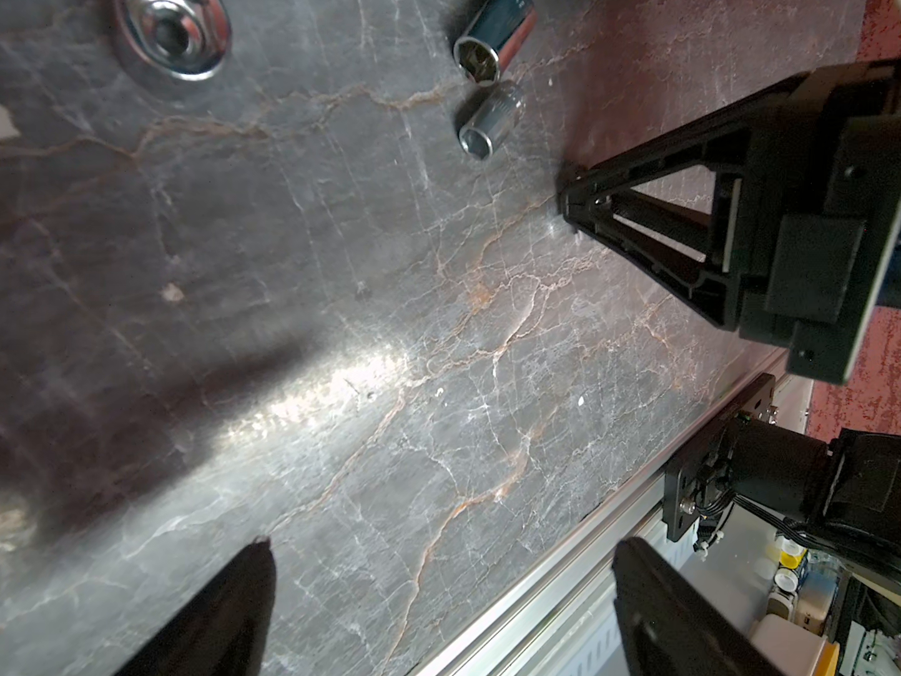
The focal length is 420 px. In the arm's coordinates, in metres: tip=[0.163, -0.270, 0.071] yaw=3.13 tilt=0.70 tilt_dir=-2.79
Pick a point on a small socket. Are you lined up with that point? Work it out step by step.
Small socket: pixel (488, 121)
Where the gripper would land if it went straight down: (331, 446)
Error right in the picture ≈ 0.058 m
Error up in the picture ≈ 0.100 m
Picture right, in the arm's axes = (cos(yaw), sin(yaw)) = (cos(3.13), sin(3.13)) = (-1.000, 0.012)
Picture up, in the arm's axes = (-sin(yaw), cos(yaw)) = (-0.012, -1.000)
Move = error right × picture right + error up × picture up = 0.058 × (-1.000, 0.012) + 0.100 × (-0.012, -1.000) = (-0.059, -0.099) m
New position = tip + move = (0.163, -0.270) + (-0.059, -0.099) = (0.104, -0.369) m
Distance to move = √((-0.059)² + (-0.099)²) = 0.115 m
Lined up (within 0.02 m)? 0.115 ≥ 0.02, so no
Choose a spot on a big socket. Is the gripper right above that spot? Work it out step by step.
Big socket: pixel (172, 19)
Where the gripper would land if it went straight down: (331, 446)
Error right in the picture ≈ -0.034 m
Error up in the picture ≈ 0.107 m
Picture right, in the arm's axes = (cos(yaw), sin(yaw)) = (cos(3.13), sin(3.13)) = (-1.000, 0.012)
Picture up, in the arm's axes = (-sin(yaw), cos(yaw)) = (-0.012, -1.000)
Move = error right × picture right + error up × picture up = -0.034 × (-1.000, 0.012) + 0.107 × (-0.012, -1.000) = (0.033, -0.107) m
New position = tip + move = (0.163, -0.270) + (0.033, -0.107) = (0.196, -0.377) m
Distance to move = √(0.033² + (-0.107)²) = 0.112 m
Lined up (within 0.02 m)? 0.112 ≥ 0.02, so no
